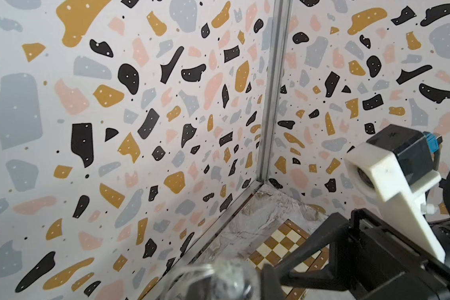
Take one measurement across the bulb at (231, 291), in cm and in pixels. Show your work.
Actual size ≈ 1.4 cm
Edges: (212, 291), (260, 291)
Size in pixels = 260 − 212 = 48 px
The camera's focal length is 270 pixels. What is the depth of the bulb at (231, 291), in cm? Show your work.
Distance = focal length × actual size ÷ size in pixels = 270 × 1.4 ÷ 48 = 7.9 cm
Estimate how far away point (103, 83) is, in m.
0.340
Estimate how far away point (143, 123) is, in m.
0.417
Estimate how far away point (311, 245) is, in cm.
21.7
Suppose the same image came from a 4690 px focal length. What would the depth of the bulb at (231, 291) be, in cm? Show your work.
Distance = focal length × actual size ÷ size in pixels = 4690 × 1.4 ÷ 48 = 136.8 cm
